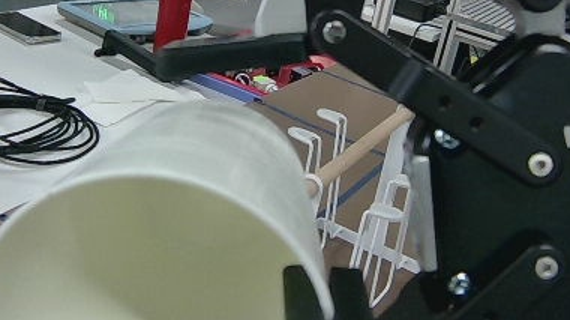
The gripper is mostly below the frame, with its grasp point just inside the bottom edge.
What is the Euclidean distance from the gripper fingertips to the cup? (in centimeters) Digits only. 6.2
